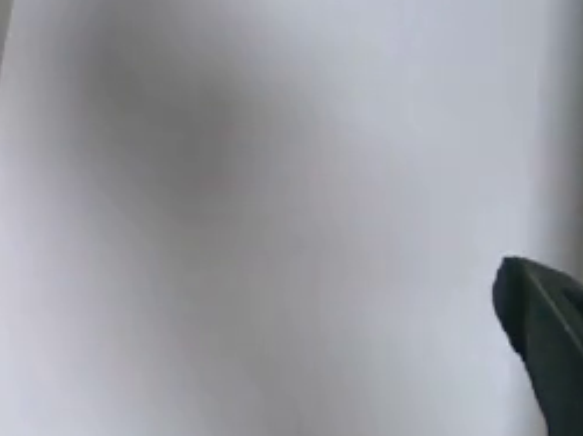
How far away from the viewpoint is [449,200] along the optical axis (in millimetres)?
420

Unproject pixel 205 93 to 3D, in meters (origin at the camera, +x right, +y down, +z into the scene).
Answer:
(-0.048, -0.067, 0.420)

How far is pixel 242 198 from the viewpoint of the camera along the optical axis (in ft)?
1.362

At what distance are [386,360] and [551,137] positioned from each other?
0.469 feet

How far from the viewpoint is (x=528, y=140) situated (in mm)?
426

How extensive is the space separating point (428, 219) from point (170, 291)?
5.56 inches

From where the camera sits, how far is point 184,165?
0.416 metres

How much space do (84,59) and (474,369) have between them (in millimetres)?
270

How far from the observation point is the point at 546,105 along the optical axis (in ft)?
1.400

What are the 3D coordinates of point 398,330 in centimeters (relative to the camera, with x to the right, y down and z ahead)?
(5.5, 6.0, 41.0)

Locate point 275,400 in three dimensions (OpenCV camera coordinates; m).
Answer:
(-0.009, 0.097, 0.399)

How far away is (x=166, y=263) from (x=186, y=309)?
0.028 meters

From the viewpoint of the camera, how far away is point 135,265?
1.341 ft

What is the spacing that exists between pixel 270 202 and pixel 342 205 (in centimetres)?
3.8

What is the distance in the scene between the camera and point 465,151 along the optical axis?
42.2 cm

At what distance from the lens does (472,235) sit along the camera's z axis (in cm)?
41.8

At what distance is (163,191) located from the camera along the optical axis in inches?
16.30

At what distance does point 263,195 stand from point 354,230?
5.1 centimetres
